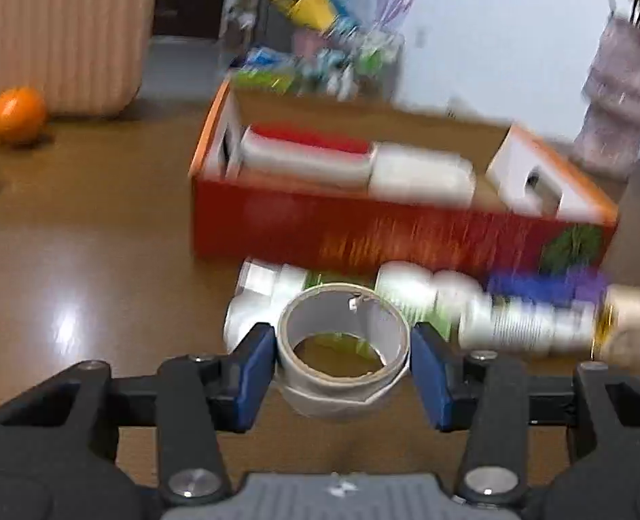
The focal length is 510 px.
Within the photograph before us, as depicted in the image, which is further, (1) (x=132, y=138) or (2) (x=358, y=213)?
(1) (x=132, y=138)

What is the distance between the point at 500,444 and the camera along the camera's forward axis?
71 mm

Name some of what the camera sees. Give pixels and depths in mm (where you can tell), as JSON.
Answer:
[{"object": "white ring-shaped cap", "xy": [343, 354]}, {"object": "counter", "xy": [7, 299], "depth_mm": 277}]

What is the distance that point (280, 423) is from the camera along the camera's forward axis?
0.811 feet

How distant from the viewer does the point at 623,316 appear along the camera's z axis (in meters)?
0.299

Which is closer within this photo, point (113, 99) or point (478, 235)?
point (478, 235)

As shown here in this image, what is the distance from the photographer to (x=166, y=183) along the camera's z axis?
0.434 meters

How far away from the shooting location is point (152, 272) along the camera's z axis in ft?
1.080

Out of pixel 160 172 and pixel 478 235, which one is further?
pixel 160 172

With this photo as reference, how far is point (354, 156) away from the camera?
0.479 m

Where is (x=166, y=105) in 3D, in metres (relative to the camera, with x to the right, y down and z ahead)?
(-0.199, -0.193, 0.607)

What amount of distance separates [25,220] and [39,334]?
0.132 meters

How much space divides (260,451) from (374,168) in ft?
1.034

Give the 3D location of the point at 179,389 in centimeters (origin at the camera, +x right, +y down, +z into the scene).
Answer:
(-2.7, 2.5, 9.2)

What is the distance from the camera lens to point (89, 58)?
474mm

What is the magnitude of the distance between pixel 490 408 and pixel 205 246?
273 millimetres

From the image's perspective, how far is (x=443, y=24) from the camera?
1692 mm

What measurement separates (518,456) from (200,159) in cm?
28.7
